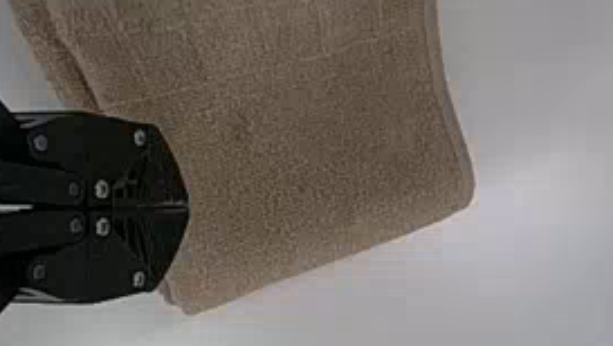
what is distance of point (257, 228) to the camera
The camera is 28.1 centimetres from point (257, 228).
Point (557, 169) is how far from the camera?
Estimated at 37.0 centimetres.
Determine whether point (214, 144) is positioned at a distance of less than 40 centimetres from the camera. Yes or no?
yes
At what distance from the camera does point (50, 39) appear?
I'd say 23.8 centimetres.
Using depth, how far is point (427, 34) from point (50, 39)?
~19.6 centimetres
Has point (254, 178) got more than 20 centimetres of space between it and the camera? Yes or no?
yes
